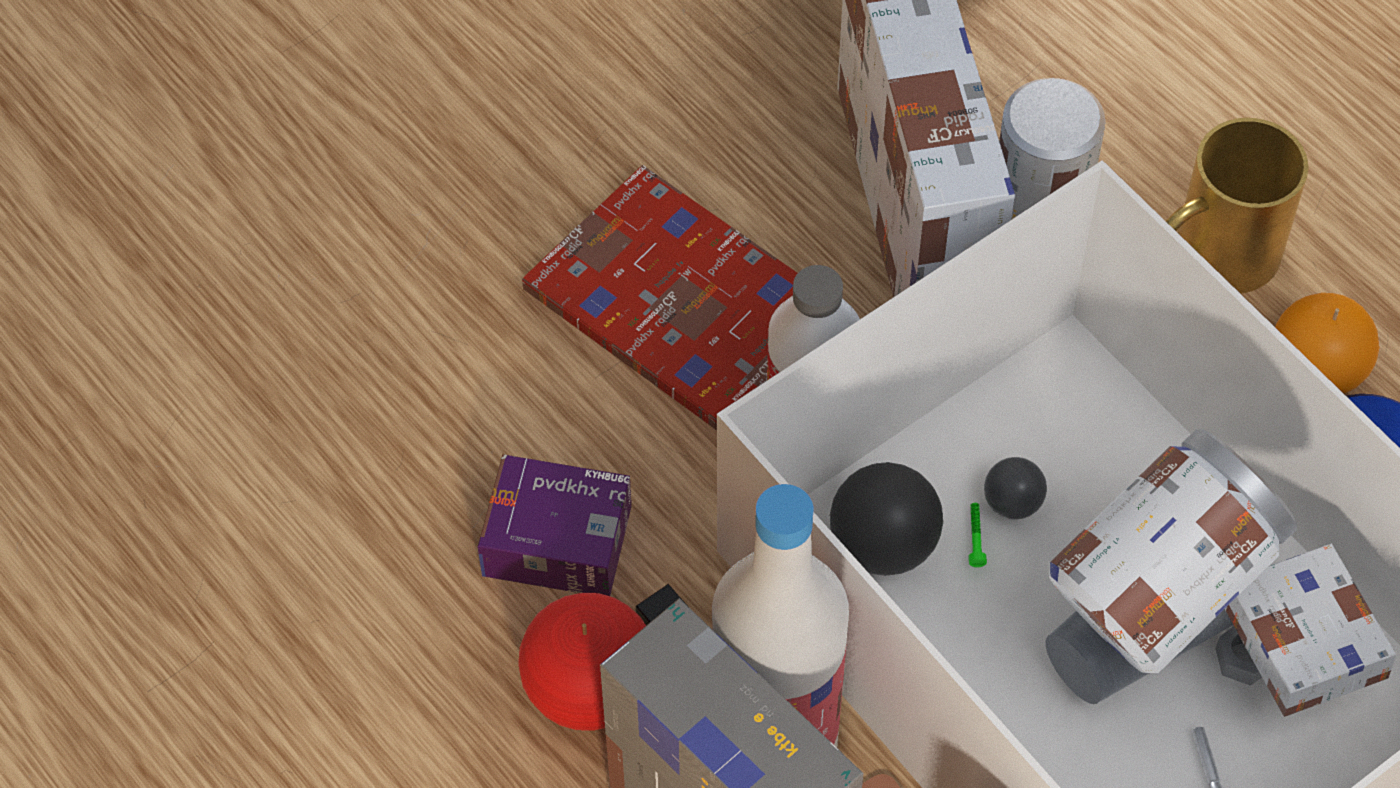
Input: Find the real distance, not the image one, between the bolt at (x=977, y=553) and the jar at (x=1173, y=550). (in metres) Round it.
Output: 0.2 metres
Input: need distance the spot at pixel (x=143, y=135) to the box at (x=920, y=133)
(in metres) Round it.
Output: 0.6 metres
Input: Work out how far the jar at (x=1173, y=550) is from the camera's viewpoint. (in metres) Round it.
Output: 1.6 metres
